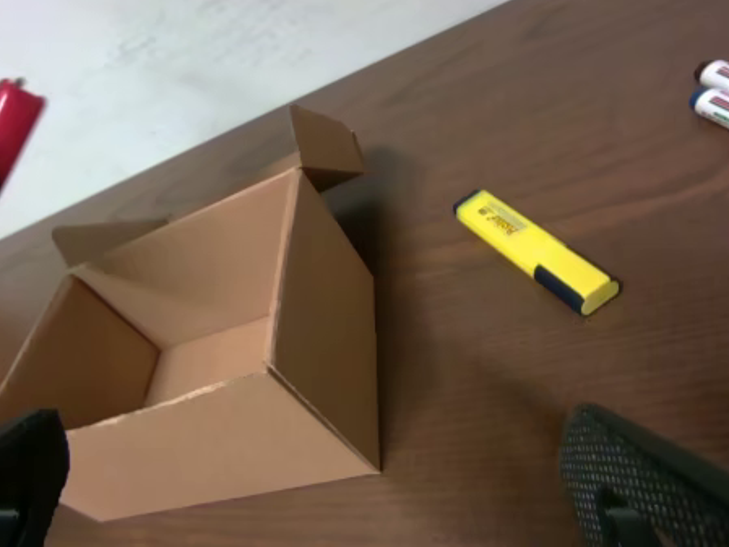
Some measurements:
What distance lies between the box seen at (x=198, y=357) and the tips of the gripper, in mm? The box seen at (x=198, y=357) is 311 millimeters away.
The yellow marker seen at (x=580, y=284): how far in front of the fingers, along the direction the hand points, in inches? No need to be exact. That'd be 6 inches.
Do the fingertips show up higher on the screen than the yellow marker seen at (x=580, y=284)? No.
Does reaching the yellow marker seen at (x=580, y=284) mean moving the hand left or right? Right, that's it.
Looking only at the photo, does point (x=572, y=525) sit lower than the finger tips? Yes.
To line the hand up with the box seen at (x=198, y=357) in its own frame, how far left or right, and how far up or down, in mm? Move the gripper 82 millimeters left and 163 millimeters down.
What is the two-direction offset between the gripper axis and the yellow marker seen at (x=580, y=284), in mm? Shift 129 millimeters right and 46 millimeters down.
